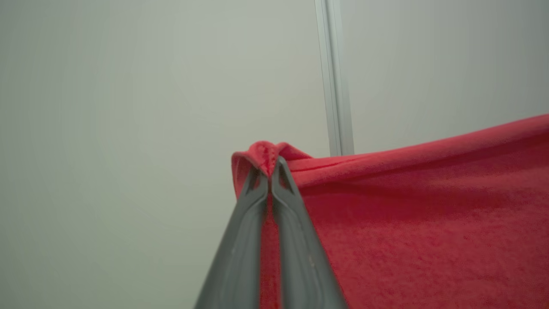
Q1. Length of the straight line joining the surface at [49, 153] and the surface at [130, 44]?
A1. ~32.7 cm.

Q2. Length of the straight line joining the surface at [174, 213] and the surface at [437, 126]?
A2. ~73.1 cm.

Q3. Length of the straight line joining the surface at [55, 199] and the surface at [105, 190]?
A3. ~12.3 cm.

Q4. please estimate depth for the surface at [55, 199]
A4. ~47.8 cm.

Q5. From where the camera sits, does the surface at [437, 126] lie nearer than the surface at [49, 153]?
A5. No.

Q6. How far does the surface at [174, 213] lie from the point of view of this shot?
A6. ~50.6 cm.

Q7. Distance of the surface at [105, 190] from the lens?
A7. ~49.1 cm.

